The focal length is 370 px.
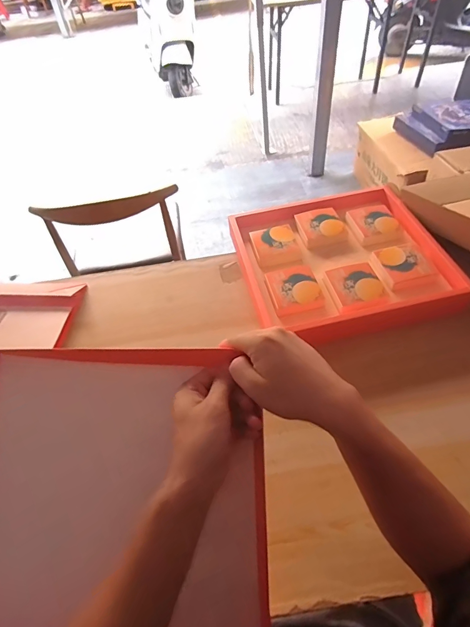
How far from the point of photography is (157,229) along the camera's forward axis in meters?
1.382

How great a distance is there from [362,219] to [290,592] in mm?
626

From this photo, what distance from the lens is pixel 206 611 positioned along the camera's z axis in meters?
0.416

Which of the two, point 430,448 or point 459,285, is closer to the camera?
point 430,448

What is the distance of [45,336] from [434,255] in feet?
2.389

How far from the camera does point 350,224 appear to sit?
777 millimetres

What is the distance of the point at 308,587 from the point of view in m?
0.455

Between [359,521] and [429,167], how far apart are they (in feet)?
5.183

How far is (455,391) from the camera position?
61.3 cm

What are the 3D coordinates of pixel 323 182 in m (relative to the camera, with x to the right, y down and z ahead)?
(0.553, -0.824, 2.312)

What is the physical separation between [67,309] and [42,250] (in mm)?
1562

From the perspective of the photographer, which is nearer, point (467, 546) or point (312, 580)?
point (467, 546)

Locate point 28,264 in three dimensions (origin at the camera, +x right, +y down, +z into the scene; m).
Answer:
(-1.114, -0.267, 1.985)

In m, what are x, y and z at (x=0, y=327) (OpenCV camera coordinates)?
(-0.447, 0.026, 0.707)

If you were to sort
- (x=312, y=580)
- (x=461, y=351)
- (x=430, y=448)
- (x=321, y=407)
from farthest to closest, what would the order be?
(x=461, y=351), (x=430, y=448), (x=312, y=580), (x=321, y=407)

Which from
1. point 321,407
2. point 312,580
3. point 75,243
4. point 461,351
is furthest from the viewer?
point 75,243

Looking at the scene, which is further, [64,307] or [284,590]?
[64,307]

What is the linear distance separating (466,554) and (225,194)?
2.136 meters

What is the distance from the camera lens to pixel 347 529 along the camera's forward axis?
0.488m

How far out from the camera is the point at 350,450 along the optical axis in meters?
0.382

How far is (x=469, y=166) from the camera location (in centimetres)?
146.7

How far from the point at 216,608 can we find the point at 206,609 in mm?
11

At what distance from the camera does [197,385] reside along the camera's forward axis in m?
0.414
